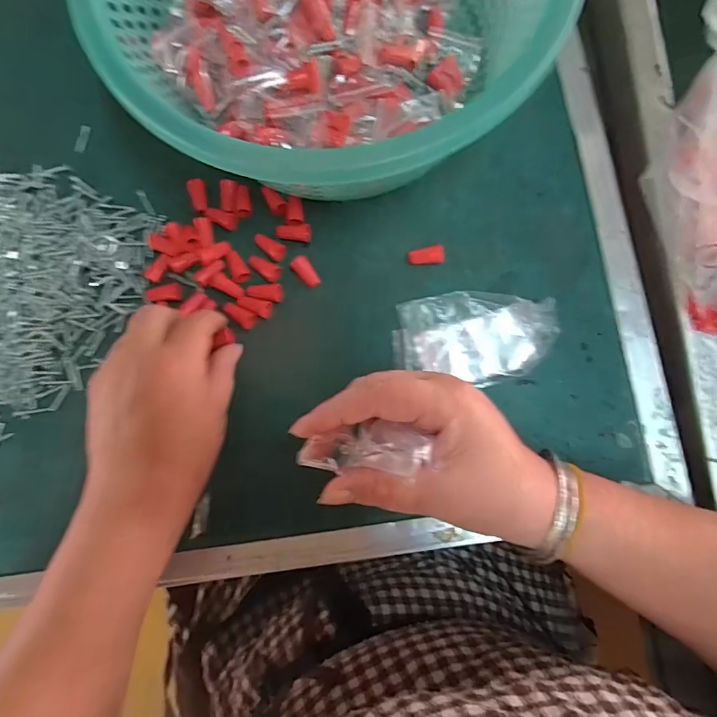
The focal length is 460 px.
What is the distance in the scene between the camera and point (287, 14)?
299 mm

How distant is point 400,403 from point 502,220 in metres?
0.185

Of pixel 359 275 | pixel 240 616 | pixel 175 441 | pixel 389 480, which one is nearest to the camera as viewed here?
pixel 389 480

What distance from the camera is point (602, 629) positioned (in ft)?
1.397

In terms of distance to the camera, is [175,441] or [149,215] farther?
[149,215]

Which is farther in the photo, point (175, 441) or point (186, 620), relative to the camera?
point (186, 620)

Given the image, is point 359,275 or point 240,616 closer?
point 359,275

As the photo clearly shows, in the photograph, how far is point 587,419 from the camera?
11.98 inches

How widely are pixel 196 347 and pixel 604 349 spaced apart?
26.6 centimetres

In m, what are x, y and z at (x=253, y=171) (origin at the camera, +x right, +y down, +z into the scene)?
(-0.058, -0.103, 0.254)

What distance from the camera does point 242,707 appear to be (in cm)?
33.7

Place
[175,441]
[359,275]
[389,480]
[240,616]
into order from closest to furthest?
[389,480], [175,441], [359,275], [240,616]

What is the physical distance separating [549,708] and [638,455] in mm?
165

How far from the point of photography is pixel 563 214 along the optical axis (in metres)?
0.329

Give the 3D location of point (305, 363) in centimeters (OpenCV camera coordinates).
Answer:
(-3.8, 0.4, 32.9)

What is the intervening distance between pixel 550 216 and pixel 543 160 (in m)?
0.042

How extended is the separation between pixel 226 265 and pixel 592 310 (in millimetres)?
258

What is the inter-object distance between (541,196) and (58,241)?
351 millimetres

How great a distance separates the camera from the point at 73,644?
0.762ft

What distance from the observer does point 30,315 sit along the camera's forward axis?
1.057 feet

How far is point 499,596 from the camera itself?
1.224 feet

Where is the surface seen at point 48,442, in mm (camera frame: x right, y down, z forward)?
(-220, 60, 326)

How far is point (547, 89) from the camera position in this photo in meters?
0.336
